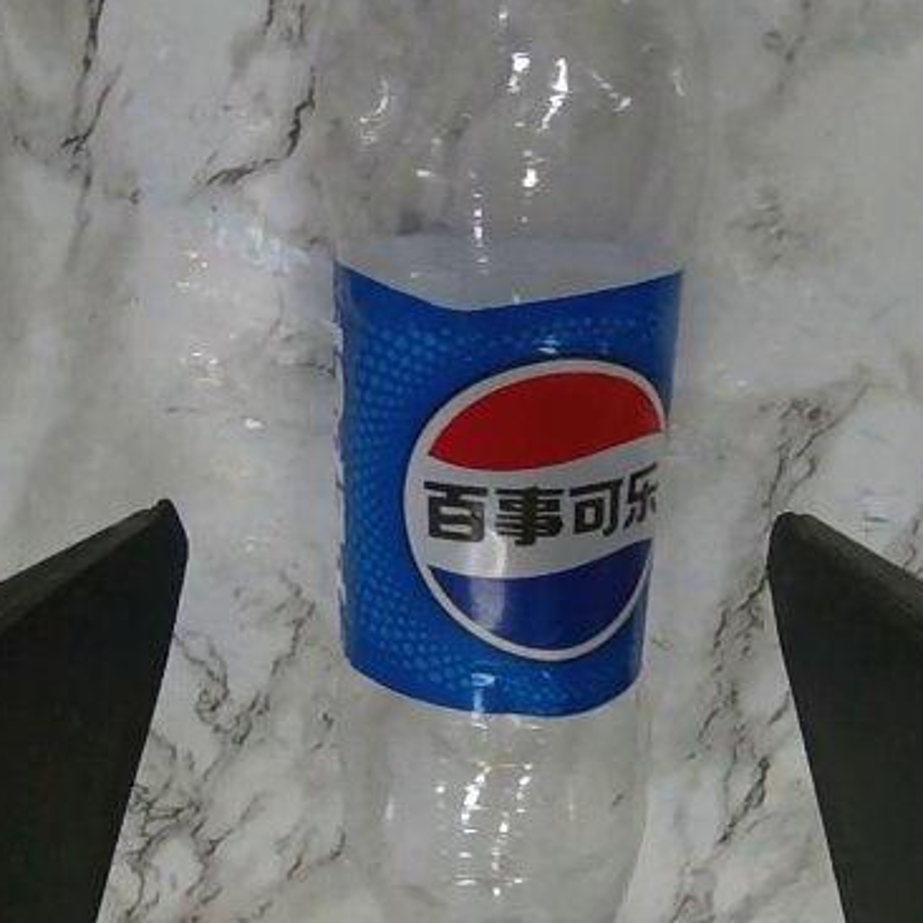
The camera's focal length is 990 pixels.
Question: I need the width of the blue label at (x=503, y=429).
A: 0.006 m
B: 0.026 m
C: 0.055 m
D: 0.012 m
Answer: C: 0.055 m

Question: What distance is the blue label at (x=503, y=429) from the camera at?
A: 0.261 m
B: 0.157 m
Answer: B: 0.157 m

